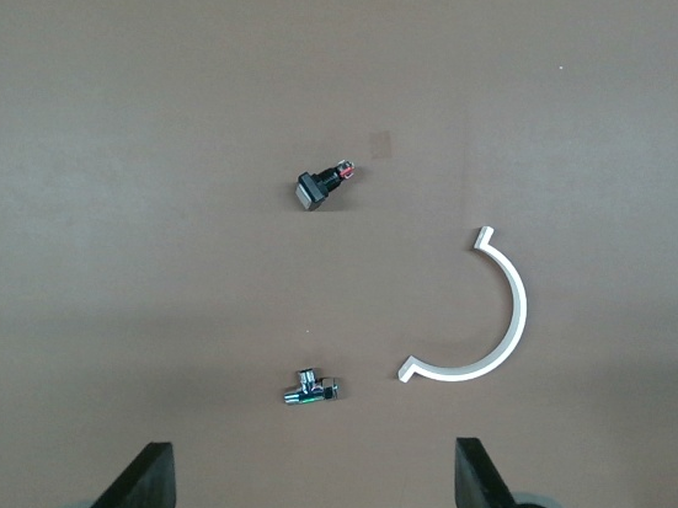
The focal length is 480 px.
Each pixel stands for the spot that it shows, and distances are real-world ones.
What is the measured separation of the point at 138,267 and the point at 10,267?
0.150m

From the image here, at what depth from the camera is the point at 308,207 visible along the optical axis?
525 millimetres

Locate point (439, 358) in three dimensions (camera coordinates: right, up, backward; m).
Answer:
(0.115, -0.119, -0.538)

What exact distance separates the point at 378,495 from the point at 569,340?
11.20 inches

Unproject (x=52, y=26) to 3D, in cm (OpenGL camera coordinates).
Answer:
(-31.8, 25.2, -53.9)

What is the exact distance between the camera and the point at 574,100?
20.55 inches

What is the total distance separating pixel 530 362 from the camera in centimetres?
53.4

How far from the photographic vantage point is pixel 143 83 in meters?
0.538

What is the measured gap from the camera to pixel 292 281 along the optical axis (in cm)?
54.1

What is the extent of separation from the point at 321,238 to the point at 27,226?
0.338 metres

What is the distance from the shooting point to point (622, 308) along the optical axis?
0.528 m

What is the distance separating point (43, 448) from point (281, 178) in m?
0.426

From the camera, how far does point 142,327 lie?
1.802ft

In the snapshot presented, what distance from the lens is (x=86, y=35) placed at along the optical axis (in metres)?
0.538

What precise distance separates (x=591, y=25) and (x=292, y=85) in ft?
1.090

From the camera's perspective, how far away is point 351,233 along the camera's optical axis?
53.7 cm

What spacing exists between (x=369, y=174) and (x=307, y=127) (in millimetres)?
87

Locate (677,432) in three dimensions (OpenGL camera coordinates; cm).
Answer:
(39.0, -20.6, -53.1)
